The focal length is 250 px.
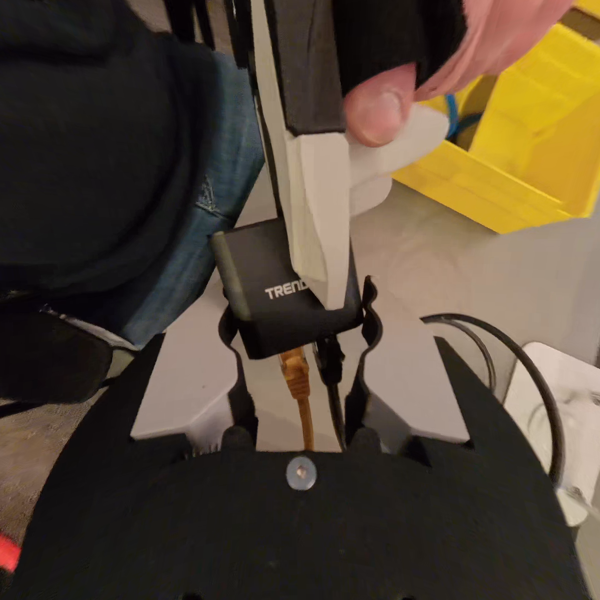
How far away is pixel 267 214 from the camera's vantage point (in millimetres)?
352

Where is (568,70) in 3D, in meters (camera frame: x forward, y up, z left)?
(0.328, 0.299, -0.350)

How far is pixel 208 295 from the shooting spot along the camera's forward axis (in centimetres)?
11.0

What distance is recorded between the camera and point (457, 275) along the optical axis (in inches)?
14.74

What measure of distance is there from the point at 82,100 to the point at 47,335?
0.703 feet

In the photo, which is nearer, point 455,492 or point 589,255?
point 455,492

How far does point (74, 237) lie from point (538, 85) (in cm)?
60.8

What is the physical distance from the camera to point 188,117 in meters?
0.322

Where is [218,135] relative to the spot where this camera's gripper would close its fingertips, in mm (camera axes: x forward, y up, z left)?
(192, 210, 111)

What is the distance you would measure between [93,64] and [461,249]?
0.462 metres

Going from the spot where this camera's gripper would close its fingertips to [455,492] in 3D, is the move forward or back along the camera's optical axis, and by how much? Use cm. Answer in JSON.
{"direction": "back", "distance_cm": 10.5}

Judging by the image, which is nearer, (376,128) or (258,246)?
(376,128)

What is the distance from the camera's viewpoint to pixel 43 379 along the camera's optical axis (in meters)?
0.246

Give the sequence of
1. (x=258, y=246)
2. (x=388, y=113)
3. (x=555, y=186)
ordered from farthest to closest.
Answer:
(x=555, y=186)
(x=258, y=246)
(x=388, y=113)

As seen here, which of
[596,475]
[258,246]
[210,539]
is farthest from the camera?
[596,475]

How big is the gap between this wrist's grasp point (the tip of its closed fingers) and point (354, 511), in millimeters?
120

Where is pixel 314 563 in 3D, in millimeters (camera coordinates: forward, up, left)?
(39, -41, -2)

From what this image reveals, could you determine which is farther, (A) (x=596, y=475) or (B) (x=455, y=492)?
(A) (x=596, y=475)

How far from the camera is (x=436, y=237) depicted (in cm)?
37.6

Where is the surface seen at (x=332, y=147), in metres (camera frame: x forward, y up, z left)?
(0.064, 0.039, -0.008)

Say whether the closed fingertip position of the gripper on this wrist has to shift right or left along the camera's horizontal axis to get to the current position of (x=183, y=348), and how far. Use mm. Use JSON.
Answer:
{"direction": "left", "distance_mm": 39}

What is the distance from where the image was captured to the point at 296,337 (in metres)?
0.100

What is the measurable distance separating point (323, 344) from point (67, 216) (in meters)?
0.259

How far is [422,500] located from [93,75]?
33.4cm

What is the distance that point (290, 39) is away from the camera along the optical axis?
5.4 centimetres

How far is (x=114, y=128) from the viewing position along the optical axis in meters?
0.229

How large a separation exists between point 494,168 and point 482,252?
5.63 inches
